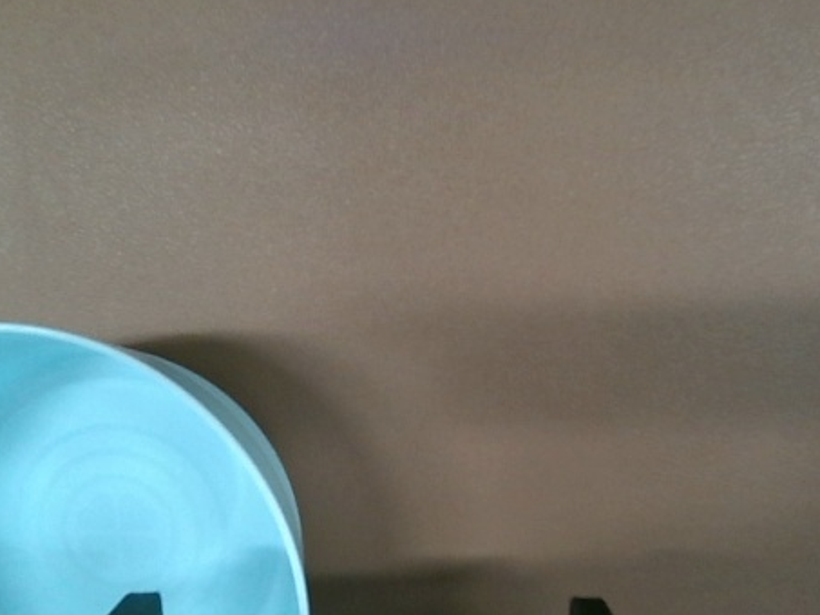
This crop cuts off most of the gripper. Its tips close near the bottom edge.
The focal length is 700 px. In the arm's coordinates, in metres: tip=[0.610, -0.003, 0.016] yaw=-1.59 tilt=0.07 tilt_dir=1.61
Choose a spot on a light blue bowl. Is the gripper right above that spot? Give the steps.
Light blue bowl: pixel (29, 474)
Going straight down, the gripper lands at: (381, 579)
Offset right in the picture ≈ -0.091 m
Offset up in the picture ≈ 0.029 m
Picture right, in the arm's axes = (cos(yaw), sin(yaw)) = (cos(-1.59), sin(-1.59)) = (-0.019, -1.000)
Picture up, in the arm's axes = (-sin(yaw), cos(yaw)) = (1.000, -0.019)
Move = offset right × picture right + offset up × picture up = -0.091 × (-0.019, -1.000) + 0.029 × (1.000, -0.019) = (0.031, 0.090) m
New position = tip + move = (0.610, -0.003) + (0.031, 0.090) = (0.641, 0.087) m
Distance to move = √(0.031² + 0.090²) = 0.095 m
Lined up (within 0.02 m)? 0.095 ≥ 0.02, so no
